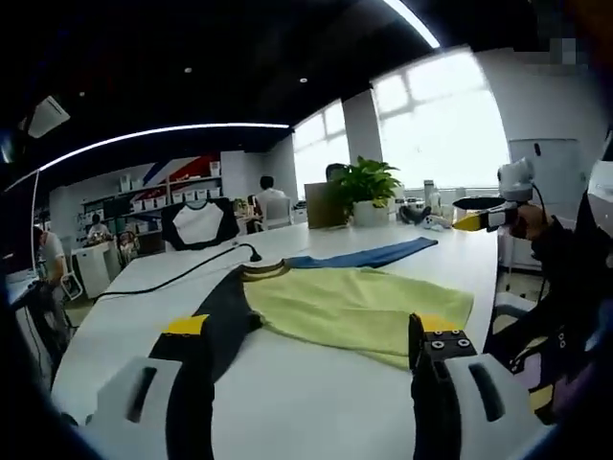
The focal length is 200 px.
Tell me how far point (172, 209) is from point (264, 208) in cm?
181.1

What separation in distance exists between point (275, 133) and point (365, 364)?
540.0 cm

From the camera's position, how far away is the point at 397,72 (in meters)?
2.036

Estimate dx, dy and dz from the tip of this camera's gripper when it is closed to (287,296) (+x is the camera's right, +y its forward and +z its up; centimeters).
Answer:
(-4.2, 21.3, -7.1)

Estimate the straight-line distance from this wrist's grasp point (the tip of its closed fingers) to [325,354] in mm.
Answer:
119

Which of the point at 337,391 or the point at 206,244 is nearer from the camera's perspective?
the point at 337,391

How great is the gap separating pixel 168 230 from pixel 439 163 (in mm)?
2713

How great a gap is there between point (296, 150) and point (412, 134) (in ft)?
9.323

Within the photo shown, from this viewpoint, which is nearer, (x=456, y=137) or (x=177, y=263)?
(x=177, y=263)

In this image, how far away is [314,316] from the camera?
0.886ft

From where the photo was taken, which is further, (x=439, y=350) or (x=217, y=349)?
(x=217, y=349)

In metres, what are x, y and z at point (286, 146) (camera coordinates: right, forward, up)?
(-0.650, 4.662, 2.006)

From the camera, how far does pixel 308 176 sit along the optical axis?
13.779 ft

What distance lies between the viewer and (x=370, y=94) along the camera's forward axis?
2481 millimetres

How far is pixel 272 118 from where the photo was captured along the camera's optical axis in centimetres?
378.5

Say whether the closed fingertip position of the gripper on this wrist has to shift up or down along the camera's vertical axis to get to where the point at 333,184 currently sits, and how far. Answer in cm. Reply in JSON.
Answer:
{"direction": "up", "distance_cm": 28.5}

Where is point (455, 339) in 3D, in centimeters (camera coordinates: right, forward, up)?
(6.7, 6.6, -5.3)

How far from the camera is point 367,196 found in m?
1.012

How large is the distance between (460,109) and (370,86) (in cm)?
143.6

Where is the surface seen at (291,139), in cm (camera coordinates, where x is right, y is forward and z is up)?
(-51.5, 447.8, 210.4)

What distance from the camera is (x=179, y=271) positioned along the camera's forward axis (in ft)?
1.773

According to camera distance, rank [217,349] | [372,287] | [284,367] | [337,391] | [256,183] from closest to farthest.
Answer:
[337,391] < [284,367] < [217,349] < [372,287] < [256,183]

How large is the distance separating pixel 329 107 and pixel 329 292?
12.545 feet

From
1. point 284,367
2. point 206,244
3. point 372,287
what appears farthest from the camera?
point 206,244

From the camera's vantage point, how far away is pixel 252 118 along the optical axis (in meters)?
3.615

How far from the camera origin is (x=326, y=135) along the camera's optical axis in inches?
140.27

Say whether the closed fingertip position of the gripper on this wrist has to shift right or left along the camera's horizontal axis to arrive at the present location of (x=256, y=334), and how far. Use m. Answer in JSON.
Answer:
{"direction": "left", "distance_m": 0.076}
